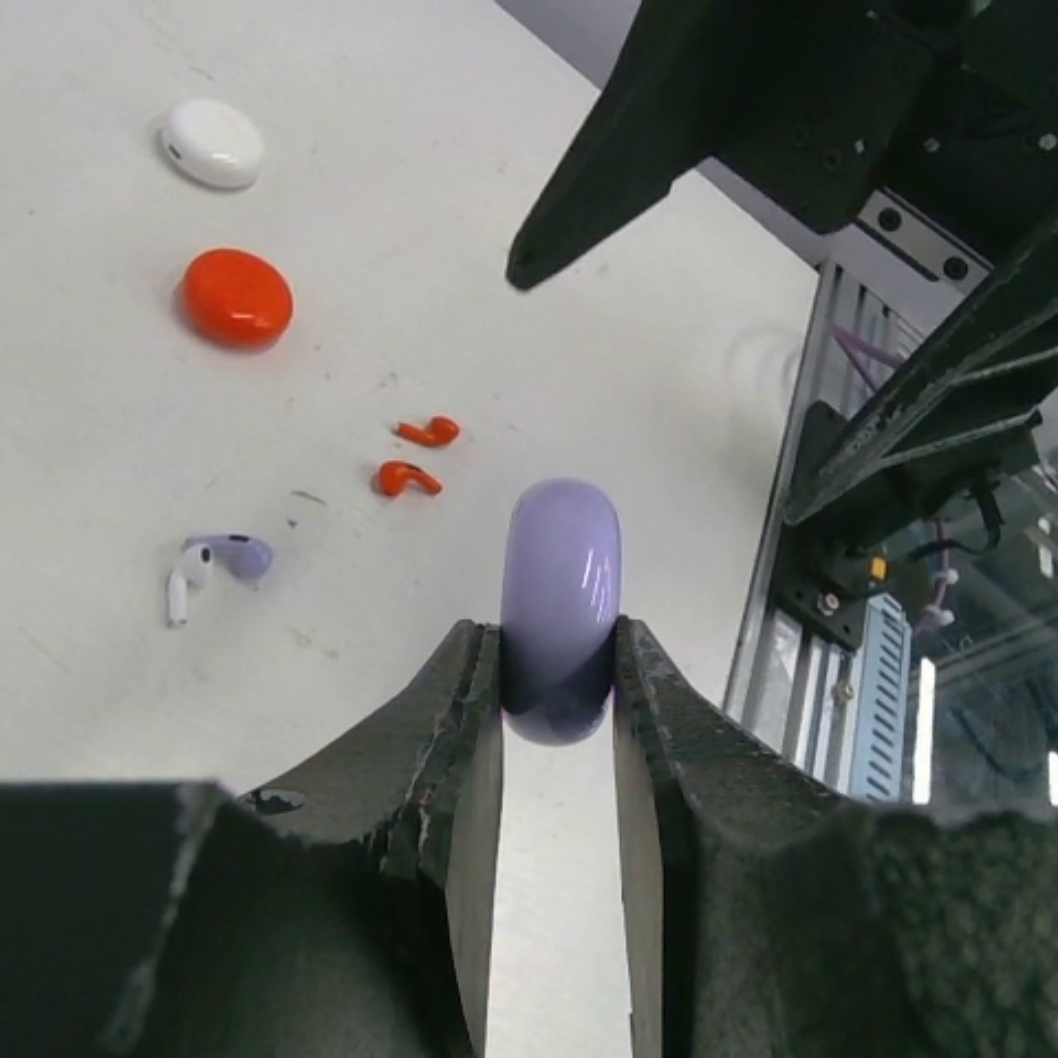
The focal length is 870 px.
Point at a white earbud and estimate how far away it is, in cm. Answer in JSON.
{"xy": [192, 567], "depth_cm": 33.3}
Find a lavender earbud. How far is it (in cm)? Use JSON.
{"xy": [245, 556], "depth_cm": 34.3}
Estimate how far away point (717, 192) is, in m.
0.718
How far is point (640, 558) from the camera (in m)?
0.474
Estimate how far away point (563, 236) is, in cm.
18.4
